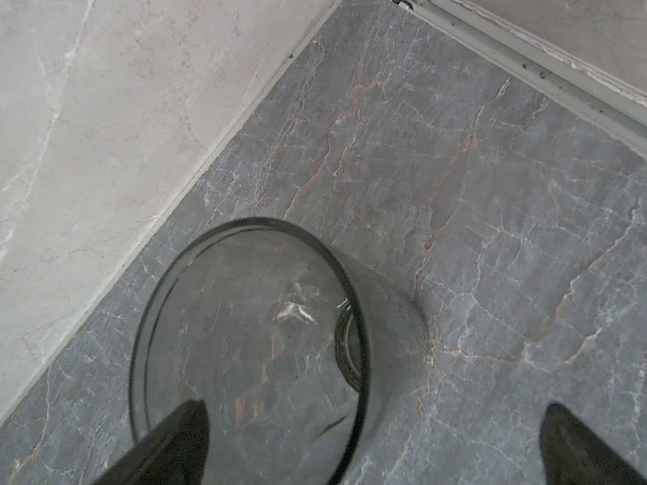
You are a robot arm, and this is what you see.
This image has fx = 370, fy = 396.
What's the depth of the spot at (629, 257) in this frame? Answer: It's roughly 7.1 in from the lens.
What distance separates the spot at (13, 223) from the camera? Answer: Roughly 11.8 in.
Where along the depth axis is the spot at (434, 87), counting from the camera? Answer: That's 9.8 in.
